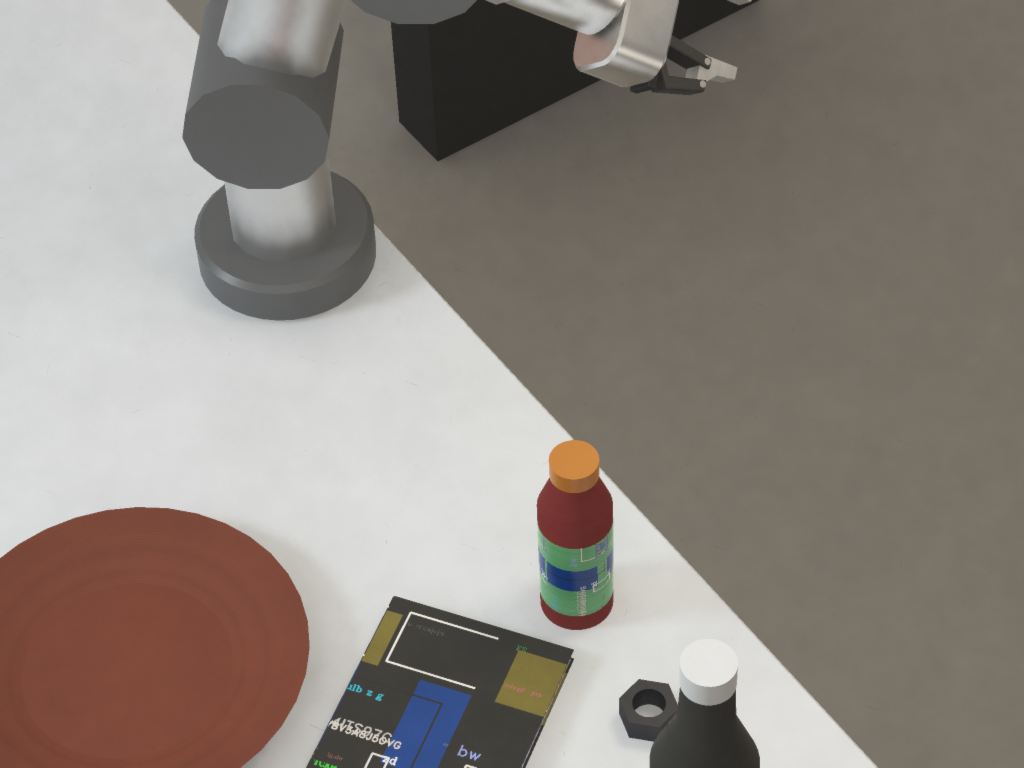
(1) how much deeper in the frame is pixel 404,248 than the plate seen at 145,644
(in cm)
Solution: roughly 119cm
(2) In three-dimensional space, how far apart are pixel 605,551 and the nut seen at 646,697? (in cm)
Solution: roughly 9cm
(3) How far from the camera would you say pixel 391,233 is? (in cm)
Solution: roughly 290cm
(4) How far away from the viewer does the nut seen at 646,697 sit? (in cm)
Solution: roughly 165cm
